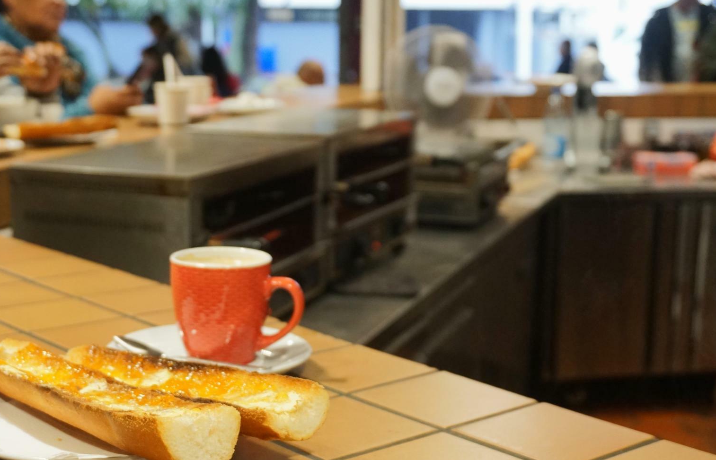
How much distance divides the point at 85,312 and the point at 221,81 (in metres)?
4.80

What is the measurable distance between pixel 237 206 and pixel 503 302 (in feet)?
6.42

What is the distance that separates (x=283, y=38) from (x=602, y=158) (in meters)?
3.53

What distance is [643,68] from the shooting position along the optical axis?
6.18m

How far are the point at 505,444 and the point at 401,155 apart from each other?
6.49ft

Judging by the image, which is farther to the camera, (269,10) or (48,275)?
(269,10)

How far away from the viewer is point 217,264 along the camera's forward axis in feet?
3.18

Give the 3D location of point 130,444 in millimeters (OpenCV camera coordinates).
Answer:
(-171, 161, 698)

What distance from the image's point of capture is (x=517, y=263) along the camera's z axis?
376cm

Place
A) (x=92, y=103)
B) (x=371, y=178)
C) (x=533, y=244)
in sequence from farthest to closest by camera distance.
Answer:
(x=533, y=244) → (x=92, y=103) → (x=371, y=178)

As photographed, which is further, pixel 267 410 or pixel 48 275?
pixel 48 275

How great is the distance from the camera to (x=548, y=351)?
4.15 metres

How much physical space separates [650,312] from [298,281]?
2.54 meters

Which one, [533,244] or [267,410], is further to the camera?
[533,244]

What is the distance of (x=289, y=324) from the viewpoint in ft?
3.37

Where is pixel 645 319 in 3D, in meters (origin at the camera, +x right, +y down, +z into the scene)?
(1.29, 0.40, 4.24)

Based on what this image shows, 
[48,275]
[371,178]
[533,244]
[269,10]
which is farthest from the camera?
[269,10]

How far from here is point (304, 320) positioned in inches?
88.5

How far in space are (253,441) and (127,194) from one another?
3.28 ft

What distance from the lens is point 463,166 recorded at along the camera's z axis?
3.39 meters

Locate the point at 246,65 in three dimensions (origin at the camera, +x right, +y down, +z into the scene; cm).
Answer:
(-90, -134, 761)

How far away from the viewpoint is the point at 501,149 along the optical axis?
3.83 meters

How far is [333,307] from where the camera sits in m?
2.38
